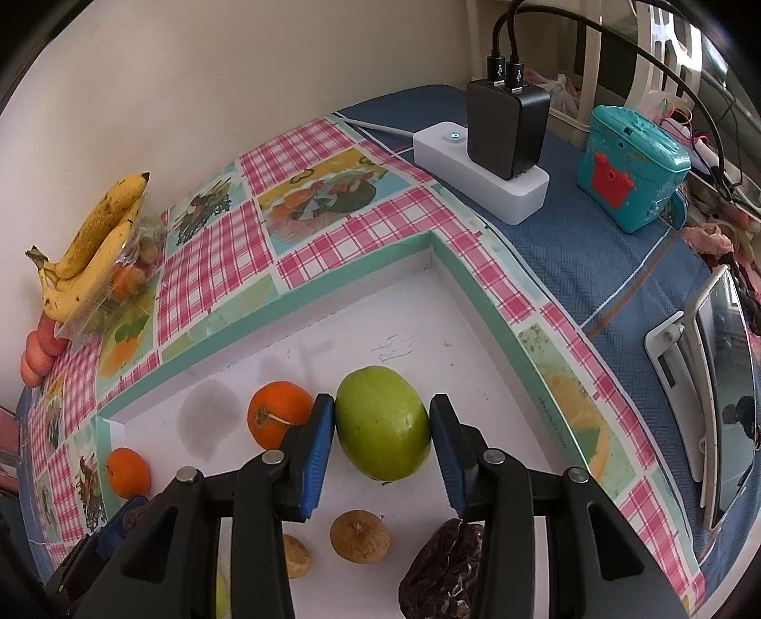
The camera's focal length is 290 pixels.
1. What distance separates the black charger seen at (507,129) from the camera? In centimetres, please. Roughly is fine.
About 13cm
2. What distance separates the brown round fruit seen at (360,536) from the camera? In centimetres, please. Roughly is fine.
About 10cm
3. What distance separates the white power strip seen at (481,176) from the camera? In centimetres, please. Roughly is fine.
About 18cm
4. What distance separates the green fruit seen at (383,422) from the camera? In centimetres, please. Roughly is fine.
About 11cm
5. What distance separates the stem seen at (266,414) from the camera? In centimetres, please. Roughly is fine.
About 12cm
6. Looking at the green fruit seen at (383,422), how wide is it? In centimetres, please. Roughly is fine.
About 4cm
